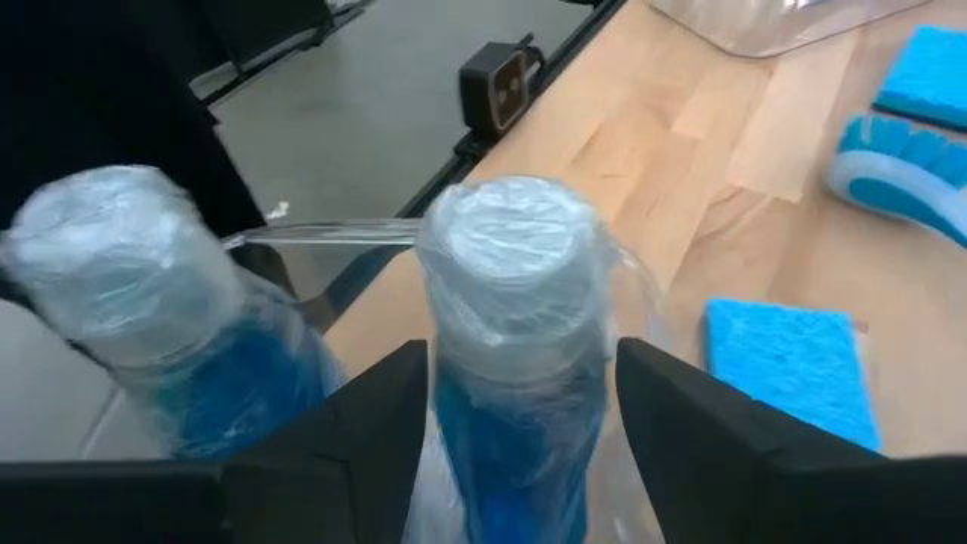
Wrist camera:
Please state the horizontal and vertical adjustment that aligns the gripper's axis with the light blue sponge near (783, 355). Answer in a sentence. The in-plane displacement from the gripper axis to the light blue sponge near (783, 355) amounts to 12.7 centimetres right and 5.5 centimetres down.
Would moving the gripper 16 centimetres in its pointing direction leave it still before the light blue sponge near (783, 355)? nope
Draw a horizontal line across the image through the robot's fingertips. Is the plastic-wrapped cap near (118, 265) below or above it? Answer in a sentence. In the image, the plastic-wrapped cap near (118, 265) is above the robot's fingertips.
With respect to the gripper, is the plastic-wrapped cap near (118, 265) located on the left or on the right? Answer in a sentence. Horizontally, the plastic-wrapped cap near (118, 265) is offset from the gripper to the left.
